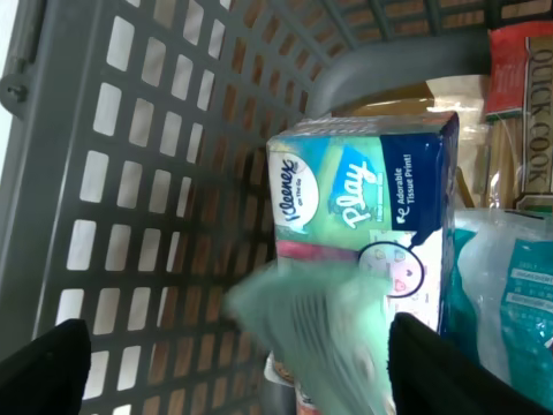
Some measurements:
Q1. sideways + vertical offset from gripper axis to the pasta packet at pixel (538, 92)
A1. Right by 18.9 centimeters / up by 3.7 centimeters.

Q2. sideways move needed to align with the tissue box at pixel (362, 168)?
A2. Right by 5.8 centimeters.

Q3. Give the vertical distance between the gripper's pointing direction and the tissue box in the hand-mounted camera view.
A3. Up by 2.0 centimeters.

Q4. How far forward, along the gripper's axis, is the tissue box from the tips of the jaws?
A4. 7.4 centimeters.

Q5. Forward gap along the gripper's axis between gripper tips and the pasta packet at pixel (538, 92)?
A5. 15.9 centimeters.

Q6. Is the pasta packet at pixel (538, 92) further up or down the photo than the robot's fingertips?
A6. Up.

